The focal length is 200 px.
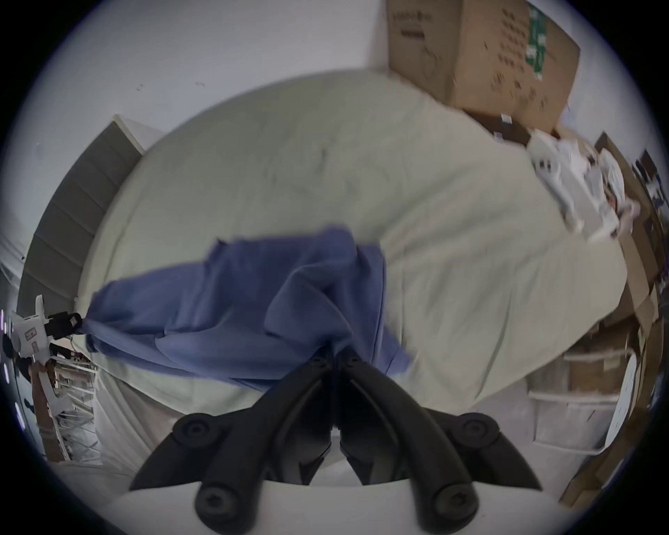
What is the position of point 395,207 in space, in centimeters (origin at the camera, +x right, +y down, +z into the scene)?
(7.5, -7.4, 22.9)

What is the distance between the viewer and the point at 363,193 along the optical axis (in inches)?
9.64

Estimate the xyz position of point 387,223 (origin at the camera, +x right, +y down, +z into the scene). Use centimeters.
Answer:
(6.1, -5.2, 22.1)

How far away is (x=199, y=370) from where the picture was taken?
0.16 m

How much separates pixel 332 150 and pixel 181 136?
29.62 inches

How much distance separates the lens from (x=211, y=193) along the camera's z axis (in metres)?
0.30

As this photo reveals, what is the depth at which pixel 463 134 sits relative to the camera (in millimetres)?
292

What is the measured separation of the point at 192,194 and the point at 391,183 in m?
0.36

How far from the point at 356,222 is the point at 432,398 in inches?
8.01

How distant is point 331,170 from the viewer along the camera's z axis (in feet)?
0.89

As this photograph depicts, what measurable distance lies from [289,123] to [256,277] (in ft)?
1.24

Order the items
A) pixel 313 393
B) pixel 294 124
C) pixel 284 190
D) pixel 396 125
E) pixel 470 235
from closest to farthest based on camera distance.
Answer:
pixel 313 393 → pixel 470 235 → pixel 284 190 → pixel 396 125 → pixel 294 124

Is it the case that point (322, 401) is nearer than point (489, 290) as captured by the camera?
Yes

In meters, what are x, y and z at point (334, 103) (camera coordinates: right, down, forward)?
(0.000, -0.415, 0.389)

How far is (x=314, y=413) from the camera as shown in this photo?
0.07m

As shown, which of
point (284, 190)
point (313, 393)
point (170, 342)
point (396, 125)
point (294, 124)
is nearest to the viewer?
point (313, 393)

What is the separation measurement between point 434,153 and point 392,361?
31.7cm

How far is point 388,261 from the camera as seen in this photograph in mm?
201

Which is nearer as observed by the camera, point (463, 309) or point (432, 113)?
point (463, 309)

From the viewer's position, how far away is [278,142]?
32.9 centimetres

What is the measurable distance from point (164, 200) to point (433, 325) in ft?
1.82

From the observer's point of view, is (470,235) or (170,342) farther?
(470,235)

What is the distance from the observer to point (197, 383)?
170 millimetres
